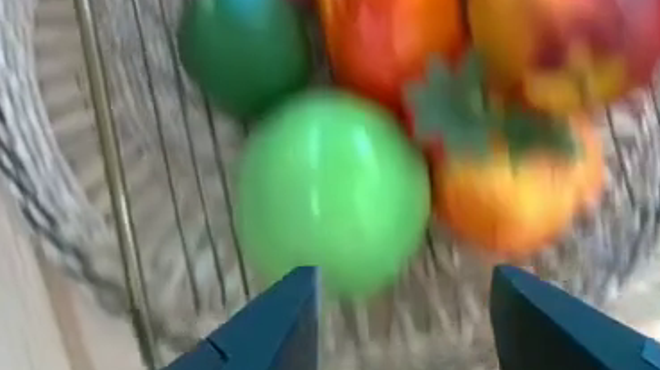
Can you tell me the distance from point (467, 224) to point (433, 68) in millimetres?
64

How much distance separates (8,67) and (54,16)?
3.4 cm

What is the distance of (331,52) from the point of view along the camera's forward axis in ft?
0.758

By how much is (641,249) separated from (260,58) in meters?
0.215

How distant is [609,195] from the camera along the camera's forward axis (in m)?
0.293

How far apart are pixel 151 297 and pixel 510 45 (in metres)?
0.194

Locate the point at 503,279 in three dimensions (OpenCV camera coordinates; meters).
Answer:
(0.030, 0.016, 0.098)

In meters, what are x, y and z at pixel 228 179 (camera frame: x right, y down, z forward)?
(-0.050, -0.002, 0.293)

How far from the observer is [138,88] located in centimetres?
29.8

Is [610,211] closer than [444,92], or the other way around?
[444,92]

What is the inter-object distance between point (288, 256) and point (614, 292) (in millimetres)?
179

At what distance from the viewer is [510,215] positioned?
0.226m

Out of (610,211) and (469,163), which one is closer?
(469,163)

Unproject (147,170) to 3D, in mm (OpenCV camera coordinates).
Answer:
(-89, -7, 292)

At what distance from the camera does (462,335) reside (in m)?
0.284

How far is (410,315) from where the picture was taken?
28.6 centimetres

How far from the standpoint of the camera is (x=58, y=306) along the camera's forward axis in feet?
0.938

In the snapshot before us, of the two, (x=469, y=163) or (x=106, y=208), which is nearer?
(x=469, y=163)

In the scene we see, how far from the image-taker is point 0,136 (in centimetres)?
29.0

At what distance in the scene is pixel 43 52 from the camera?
30.0 cm
